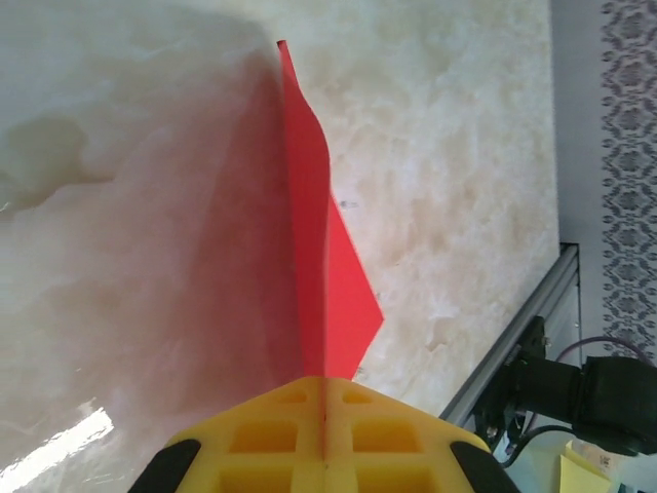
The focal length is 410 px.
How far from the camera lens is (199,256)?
0.600 feet

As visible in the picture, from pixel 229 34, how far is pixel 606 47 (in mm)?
595

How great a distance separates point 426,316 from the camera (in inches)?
13.03

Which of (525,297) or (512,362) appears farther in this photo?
(525,297)

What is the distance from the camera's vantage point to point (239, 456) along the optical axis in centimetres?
5.9

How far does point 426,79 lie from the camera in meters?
0.307

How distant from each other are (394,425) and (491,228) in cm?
38.2

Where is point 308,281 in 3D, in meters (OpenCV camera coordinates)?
(-0.007, 0.017, 0.221)

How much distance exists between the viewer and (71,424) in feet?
0.493

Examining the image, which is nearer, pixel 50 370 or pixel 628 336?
pixel 50 370

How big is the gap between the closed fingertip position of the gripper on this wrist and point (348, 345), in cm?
16.6

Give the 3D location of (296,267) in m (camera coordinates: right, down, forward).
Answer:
(-0.014, 0.010, 0.225)

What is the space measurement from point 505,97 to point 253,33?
32.1 centimetres

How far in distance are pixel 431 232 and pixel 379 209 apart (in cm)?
7.3

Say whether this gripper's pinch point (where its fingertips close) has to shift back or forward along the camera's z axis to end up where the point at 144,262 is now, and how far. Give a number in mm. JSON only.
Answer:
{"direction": "forward", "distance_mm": 72}

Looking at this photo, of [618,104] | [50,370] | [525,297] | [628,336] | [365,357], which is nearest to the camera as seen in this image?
[50,370]

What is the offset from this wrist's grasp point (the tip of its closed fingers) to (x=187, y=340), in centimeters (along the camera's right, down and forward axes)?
(-6.1, 0.6, 8.8)

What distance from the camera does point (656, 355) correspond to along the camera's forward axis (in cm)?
66.5

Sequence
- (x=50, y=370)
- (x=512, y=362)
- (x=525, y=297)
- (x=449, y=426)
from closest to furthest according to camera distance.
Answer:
(x=449, y=426) < (x=50, y=370) < (x=512, y=362) < (x=525, y=297)

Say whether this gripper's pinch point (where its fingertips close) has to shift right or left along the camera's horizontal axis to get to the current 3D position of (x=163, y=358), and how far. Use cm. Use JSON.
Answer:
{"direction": "left", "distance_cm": 6.9}

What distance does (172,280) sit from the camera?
0.175 m

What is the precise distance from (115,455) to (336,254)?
14.8 cm

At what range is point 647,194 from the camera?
58.7 centimetres

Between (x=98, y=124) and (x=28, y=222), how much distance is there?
43mm

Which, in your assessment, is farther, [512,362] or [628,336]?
[628,336]

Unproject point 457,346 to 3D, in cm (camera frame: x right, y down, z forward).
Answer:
(12.6, 9.0, 37.6)

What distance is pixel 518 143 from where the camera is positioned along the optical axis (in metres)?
0.453
